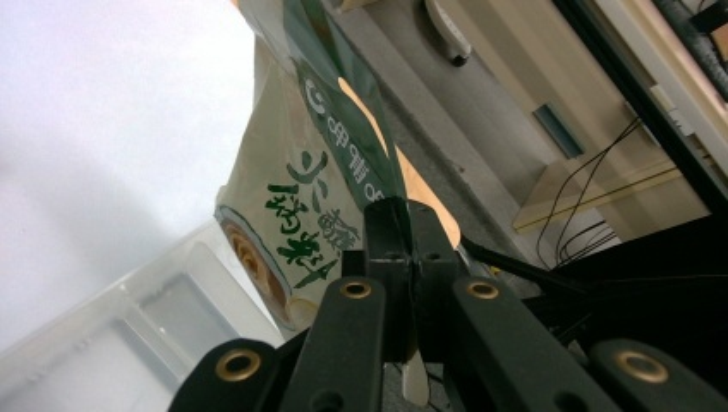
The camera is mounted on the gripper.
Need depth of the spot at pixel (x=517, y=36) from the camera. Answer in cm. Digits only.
120.0
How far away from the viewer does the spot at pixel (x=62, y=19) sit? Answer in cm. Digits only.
30.7
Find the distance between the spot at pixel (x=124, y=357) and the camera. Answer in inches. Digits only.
9.6
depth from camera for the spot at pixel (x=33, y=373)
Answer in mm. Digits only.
219
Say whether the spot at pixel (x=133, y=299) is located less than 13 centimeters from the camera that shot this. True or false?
false
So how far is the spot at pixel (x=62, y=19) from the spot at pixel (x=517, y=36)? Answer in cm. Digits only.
122.9
